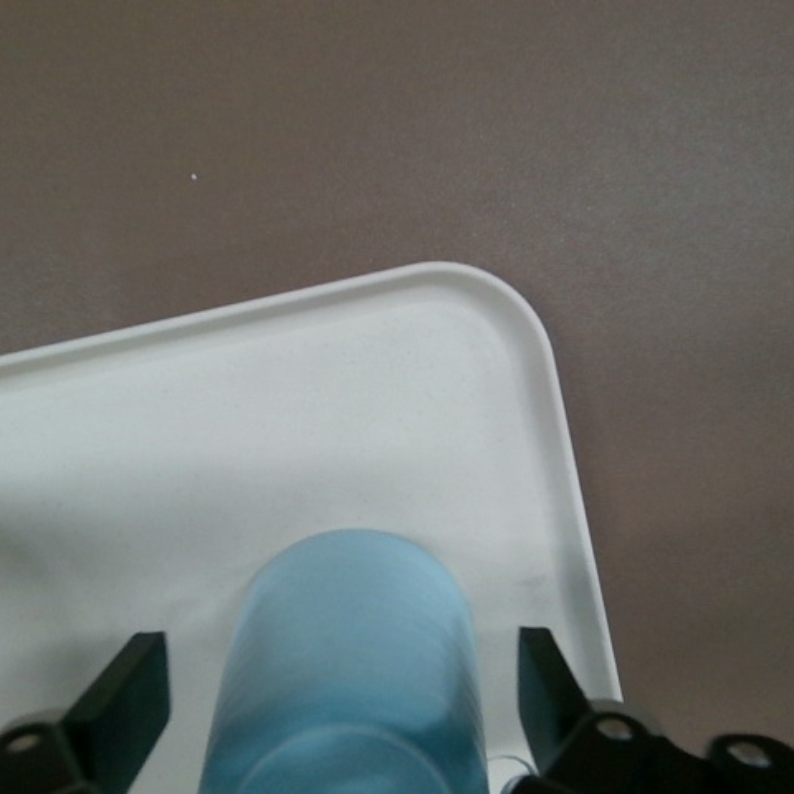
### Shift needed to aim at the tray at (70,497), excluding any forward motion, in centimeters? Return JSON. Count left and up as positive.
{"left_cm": 8.6, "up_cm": 3.1}

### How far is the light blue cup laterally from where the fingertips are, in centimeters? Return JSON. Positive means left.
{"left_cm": -0.4}

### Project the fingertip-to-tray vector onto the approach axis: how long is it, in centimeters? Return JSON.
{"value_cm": 3.3}

